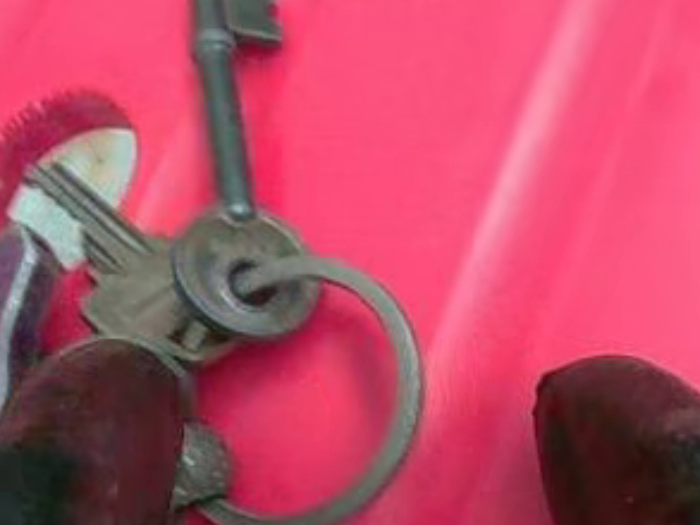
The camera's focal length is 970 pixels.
The distance from the camera to the keys located at <161, 280> is 4.8 inches.
The real-world distance between the keys located at <161, 280> and point <125, 108> is approximately 1.5 inches.
Of point <347, 332> and point <694, 483>, the shallower in depth is point <694, 483>.
Judging by eye, point <670, 340> is 4.5 inches from the camera.
The picture puts point <565, 294> at a depth of 4.7 inches.
Point <125, 108> lies at roughly 5.8 inches from the camera.
